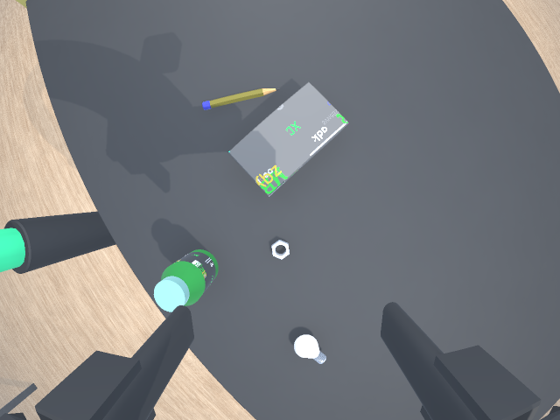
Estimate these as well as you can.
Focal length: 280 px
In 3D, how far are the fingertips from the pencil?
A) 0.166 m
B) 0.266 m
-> B
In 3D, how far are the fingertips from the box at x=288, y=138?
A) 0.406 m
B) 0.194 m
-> B
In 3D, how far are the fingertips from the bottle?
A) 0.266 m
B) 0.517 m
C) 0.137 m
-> C
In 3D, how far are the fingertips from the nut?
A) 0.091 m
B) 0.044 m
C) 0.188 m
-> C
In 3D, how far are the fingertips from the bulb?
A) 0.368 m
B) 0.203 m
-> B
